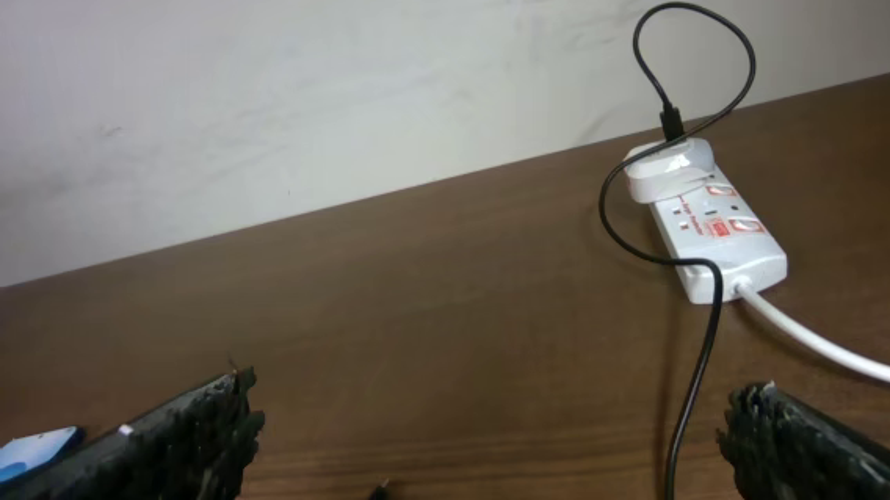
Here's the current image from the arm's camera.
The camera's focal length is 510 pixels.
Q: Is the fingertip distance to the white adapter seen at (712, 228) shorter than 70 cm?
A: Yes
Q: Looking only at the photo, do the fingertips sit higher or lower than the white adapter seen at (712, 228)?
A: Lower
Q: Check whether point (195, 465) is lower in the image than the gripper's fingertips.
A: Yes
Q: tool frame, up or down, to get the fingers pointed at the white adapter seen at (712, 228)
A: Down
